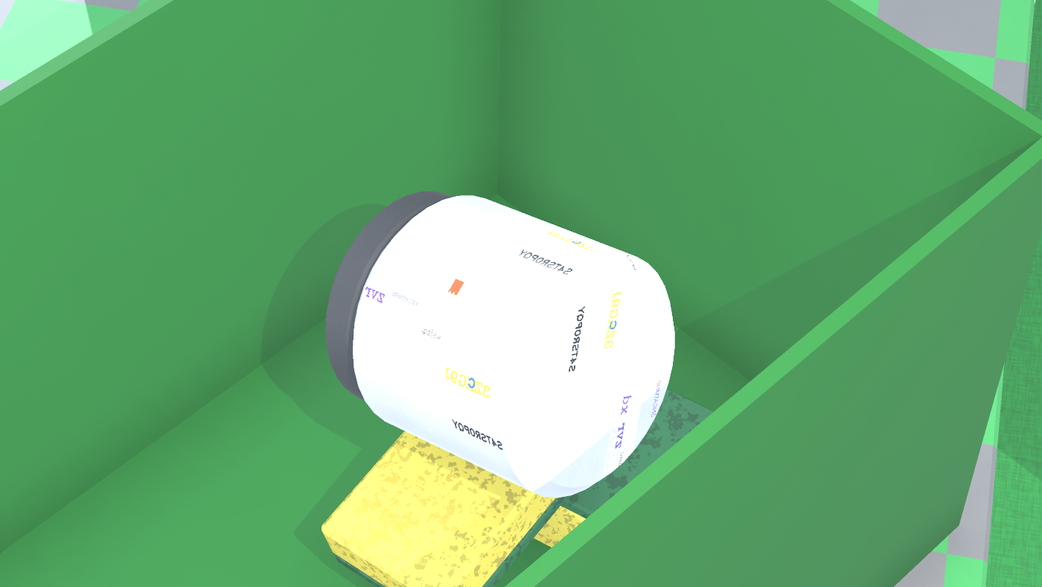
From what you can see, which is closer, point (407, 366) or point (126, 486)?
point (407, 366)

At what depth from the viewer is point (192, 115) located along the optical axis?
0.856m

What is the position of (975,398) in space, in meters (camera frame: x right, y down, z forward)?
(0.166, 0.038, 0.865)

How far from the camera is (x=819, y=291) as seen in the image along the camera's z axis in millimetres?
916

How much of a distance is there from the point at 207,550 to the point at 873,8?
1.428 ft

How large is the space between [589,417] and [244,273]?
7.27 inches

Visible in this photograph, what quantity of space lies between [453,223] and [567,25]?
141 mm

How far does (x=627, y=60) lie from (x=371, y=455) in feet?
0.621

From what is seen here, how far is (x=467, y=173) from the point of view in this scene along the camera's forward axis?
3.358ft

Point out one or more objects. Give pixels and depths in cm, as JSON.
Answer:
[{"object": "jar", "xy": [502, 339], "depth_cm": 79.4}]

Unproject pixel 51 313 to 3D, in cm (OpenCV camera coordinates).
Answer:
(-17.0, 0.7, 86.0)

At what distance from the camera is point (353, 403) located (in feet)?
3.196

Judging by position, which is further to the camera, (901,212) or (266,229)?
(266,229)

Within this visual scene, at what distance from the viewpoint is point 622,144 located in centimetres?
95.9

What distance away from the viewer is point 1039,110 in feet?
7.069

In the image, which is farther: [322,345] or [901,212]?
[322,345]

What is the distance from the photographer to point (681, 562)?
734 mm

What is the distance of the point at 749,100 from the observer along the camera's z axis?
882mm
